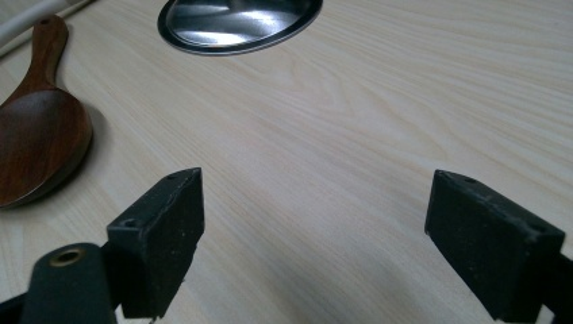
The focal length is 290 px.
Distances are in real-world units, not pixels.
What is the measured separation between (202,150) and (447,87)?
155 millimetres

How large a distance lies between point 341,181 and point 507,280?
0.294 ft

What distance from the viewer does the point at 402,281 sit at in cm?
12.0

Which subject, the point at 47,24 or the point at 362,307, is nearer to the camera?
the point at 362,307

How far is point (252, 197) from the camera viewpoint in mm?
150

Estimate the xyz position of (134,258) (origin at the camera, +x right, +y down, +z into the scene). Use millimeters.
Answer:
(-32, 20, 62)

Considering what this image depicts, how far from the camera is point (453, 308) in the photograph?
0.112 m

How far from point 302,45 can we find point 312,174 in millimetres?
116

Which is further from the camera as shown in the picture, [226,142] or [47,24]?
[47,24]

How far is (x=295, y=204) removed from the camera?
0.145 m

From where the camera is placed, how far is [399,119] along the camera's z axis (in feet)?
0.558

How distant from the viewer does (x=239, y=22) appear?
24.0 cm

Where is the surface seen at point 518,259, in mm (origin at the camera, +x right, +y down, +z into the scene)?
(49, 21, 61)

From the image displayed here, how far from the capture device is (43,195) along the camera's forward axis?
0.541 ft

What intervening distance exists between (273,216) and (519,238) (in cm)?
9.9

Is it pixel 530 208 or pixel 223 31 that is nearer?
pixel 530 208

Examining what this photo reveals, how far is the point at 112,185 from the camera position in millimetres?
163
